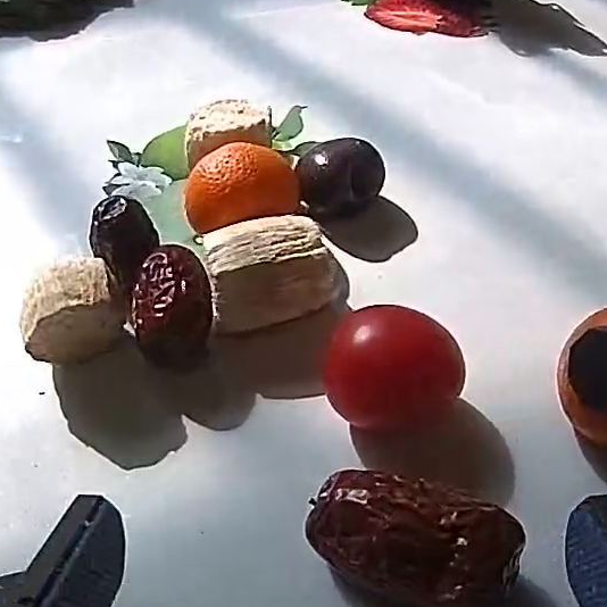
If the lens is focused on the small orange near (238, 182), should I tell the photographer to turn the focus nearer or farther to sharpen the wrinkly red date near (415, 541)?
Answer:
nearer
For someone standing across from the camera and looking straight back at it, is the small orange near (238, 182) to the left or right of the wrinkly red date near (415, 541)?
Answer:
right
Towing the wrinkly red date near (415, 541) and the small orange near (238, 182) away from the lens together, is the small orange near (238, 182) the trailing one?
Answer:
no
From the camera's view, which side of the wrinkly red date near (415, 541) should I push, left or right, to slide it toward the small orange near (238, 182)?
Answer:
right
